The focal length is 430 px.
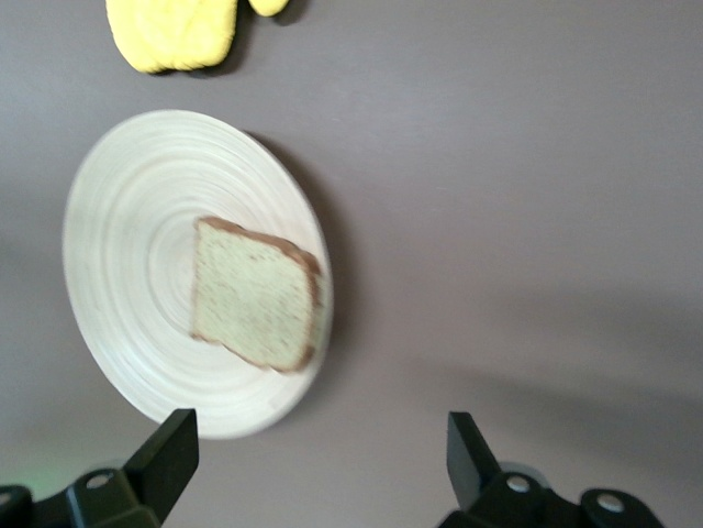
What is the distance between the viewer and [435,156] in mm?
326

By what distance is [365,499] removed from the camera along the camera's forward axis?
397mm

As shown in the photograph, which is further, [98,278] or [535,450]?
[98,278]

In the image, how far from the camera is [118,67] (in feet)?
1.38

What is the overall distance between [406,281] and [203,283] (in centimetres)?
18.2

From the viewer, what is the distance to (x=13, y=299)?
0.54 metres

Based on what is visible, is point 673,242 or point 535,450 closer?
point 673,242

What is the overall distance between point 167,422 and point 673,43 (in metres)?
0.35

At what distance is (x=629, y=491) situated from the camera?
0.31 meters

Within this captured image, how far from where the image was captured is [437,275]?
1.115 feet

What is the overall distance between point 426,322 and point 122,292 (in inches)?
12.30

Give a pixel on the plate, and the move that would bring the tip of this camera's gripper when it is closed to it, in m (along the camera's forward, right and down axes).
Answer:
[132, 242], offset (0.261, -0.212, -0.083)

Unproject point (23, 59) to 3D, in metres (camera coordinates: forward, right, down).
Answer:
(0.466, -0.366, -0.227)

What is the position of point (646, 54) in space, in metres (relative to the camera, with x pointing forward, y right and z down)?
(0.270, 0.187, -0.135)

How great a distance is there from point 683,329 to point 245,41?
406mm

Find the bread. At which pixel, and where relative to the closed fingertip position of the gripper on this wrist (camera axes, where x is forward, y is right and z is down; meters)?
(254, 294), offset (0.186, -0.071, -0.036)

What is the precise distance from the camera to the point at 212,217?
386mm

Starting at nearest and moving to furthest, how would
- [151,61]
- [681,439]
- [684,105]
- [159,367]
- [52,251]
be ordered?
[684,105] < [681,439] < [151,61] < [159,367] < [52,251]

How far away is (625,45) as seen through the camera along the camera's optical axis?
0.896ft
